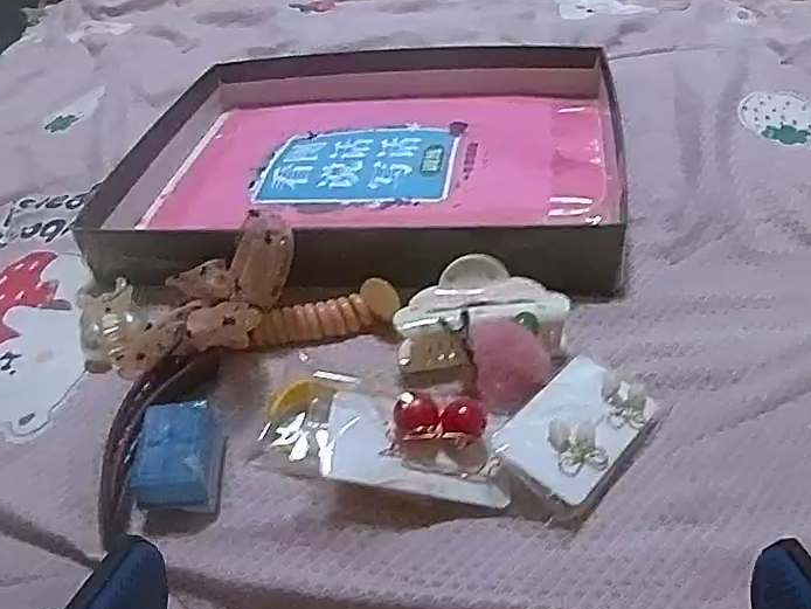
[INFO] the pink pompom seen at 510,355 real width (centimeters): 3.0
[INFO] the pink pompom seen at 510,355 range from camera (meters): 0.281
